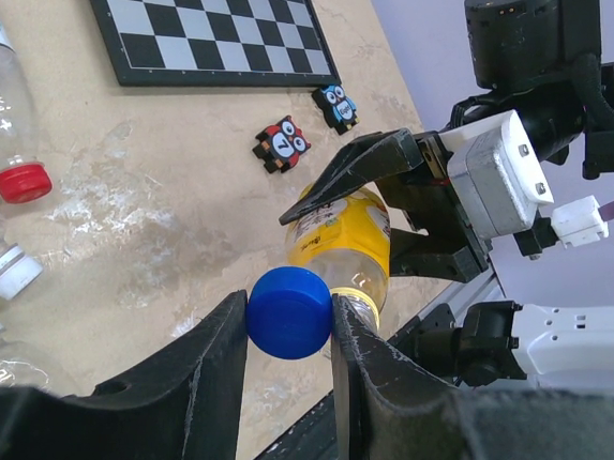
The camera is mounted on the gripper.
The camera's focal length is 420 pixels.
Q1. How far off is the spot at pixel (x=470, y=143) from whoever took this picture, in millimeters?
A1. 199mm from the camera.

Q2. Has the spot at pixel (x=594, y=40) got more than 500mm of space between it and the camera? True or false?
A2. False

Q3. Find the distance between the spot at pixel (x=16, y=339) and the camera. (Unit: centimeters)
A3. Around 29.5cm.

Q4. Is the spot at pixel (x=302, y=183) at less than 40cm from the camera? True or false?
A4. False

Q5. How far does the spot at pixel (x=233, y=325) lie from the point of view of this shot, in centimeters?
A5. That's 11.3cm.

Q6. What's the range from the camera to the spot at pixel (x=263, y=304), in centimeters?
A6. 13.5cm, roughly.

